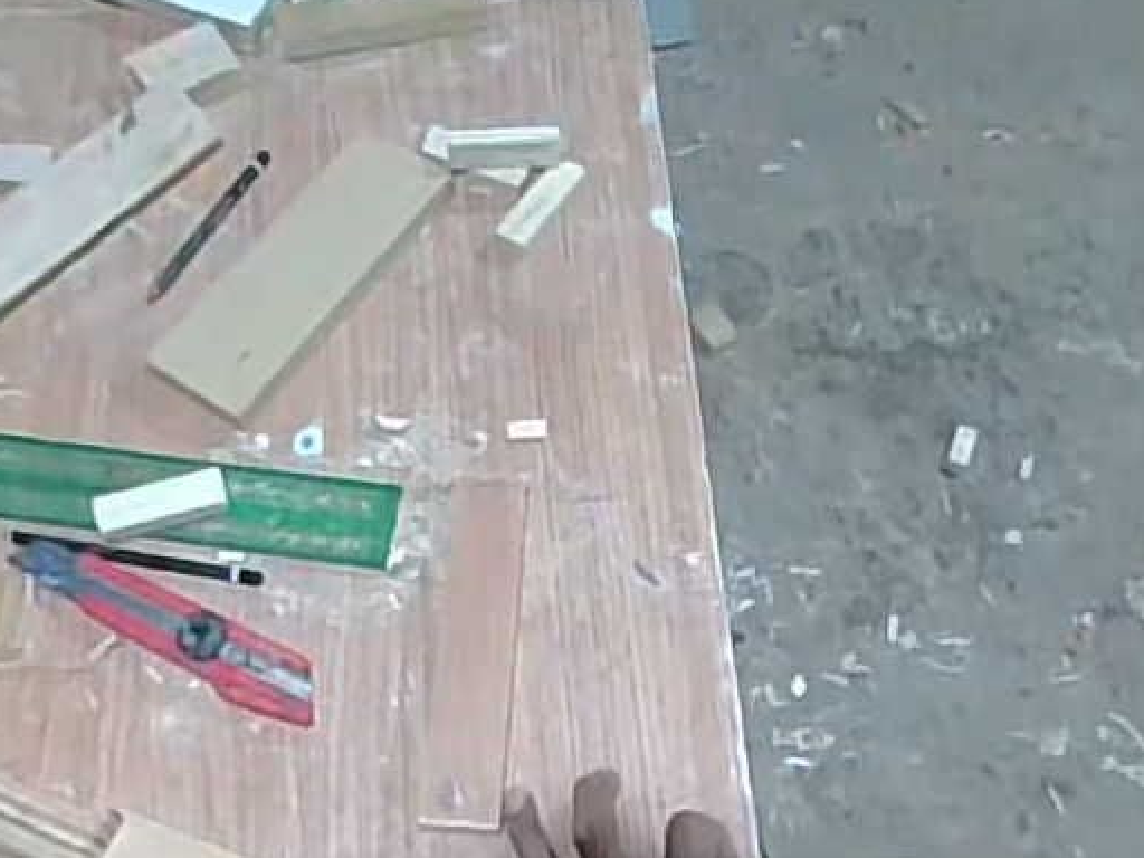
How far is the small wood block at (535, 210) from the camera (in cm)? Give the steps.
Edges: (575, 161), (508, 242)
Real span across the line of sight ≈ 5.7 cm
Apparent span = √((575 - 508)² + (242 - 161)²) = 105 px
Focal length ≈ 1380 px
Distance from the camera = focal length × real span / apparent span = 1380 × 5.7 / 105 = 74.9 cm
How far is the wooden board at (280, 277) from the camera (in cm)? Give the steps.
Edges: (411, 148), (188, 394)
Real span across the line of sight ≈ 17.9 cm
Apparent span = √((411 - 188)² + (394 - 148)²) = 332 px
Distance from the camera = focal length × real span / apparent span = 1380 × 17.9 / 332 = 74.4 cm
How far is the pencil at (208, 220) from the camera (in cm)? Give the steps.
Edges: (268, 151), (148, 301)
Real span across the line of sight ≈ 10.4 cm
Apparent span = √((268 - 148)² + (301 - 151)²) = 192 px
Distance from the camera = focal length × real span / apparent span = 1380 × 10.4 / 192 = 74.8 cm
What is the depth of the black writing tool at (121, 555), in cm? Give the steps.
Edges: (10, 536), (264, 579)
Real span across the line of sight ≈ 12.3 cm
Apparent span = √((264 - 10)² + (579 - 536)²) = 258 px
Distance from the camera = focal length × real span / apparent span = 1380 × 12.3 / 258 = 65.8 cm
